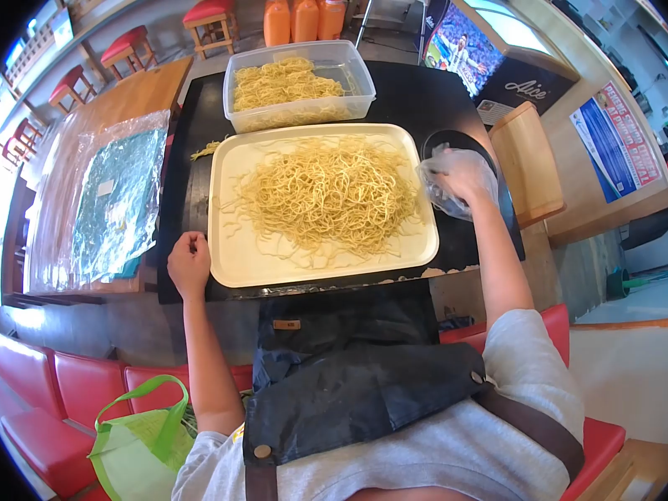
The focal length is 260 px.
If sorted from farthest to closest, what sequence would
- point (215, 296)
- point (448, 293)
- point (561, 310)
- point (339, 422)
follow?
point (448, 293) → point (561, 310) → point (215, 296) → point (339, 422)

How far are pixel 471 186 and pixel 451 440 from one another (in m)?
0.35

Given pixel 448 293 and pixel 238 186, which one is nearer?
pixel 238 186

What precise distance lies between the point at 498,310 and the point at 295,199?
375 millimetres

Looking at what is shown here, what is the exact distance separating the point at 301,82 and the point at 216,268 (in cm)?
43.7

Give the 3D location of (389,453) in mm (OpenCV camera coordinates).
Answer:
(42, 162, 153)

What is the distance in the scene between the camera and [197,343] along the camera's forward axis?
1.105 feet

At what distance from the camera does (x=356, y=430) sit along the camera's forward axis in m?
0.17

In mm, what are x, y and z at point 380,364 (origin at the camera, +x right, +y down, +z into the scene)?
(48, 122, 250)

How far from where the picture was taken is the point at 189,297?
0.36 m

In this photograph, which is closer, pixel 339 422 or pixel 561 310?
pixel 339 422

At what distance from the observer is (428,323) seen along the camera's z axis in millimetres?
543

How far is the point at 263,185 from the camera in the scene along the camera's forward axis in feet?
1.42

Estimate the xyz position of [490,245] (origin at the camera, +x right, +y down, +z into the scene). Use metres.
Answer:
(0.237, -0.008, 0.337)

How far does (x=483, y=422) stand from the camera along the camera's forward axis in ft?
0.49

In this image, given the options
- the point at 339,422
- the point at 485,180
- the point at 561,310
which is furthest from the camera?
the point at 561,310

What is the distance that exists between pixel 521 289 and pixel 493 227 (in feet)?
0.35

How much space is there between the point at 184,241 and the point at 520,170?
83.0 cm

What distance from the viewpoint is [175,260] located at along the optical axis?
0.37m

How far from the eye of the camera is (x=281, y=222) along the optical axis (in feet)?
1.41

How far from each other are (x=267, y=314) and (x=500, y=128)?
0.87 meters

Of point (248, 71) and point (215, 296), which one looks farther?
point (248, 71)

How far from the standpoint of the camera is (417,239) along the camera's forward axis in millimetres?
456
